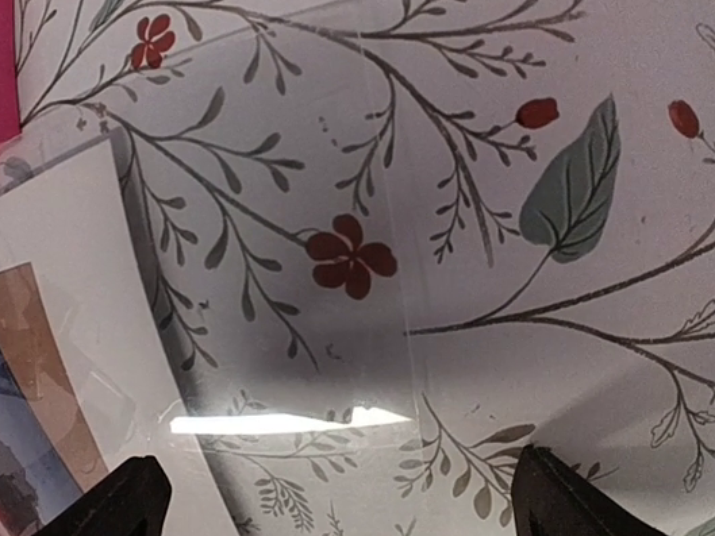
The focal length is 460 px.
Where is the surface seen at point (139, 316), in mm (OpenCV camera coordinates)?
(-62, 14, 122)

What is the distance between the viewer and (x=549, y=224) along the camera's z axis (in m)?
0.09

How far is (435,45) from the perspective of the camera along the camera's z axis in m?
0.08

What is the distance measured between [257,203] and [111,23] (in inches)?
2.76

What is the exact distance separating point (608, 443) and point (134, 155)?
0.453 feet

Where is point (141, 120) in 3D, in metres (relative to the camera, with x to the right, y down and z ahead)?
(-0.056, -0.038, 0.107)

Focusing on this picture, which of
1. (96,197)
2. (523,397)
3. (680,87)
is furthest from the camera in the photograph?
(96,197)

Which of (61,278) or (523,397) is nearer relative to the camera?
(523,397)

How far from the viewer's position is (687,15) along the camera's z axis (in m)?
0.07

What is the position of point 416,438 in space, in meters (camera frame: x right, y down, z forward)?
(0.014, 0.041, 0.105)

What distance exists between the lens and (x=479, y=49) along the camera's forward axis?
80 mm

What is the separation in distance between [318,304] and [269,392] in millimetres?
29

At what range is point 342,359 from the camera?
0.10 metres

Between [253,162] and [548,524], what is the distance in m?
0.10

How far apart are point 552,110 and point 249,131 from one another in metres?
0.07

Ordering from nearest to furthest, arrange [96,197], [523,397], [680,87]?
[680,87]
[523,397]
[96,197]

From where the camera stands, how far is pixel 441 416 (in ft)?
0.33

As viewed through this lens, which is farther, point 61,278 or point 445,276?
point 61,278

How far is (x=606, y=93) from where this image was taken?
7.5 centimetres

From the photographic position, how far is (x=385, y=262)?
97mm

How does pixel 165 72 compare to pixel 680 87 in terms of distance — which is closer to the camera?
pixel 680 87

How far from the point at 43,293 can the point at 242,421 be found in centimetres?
8.1

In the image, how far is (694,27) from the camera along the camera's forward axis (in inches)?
2.57
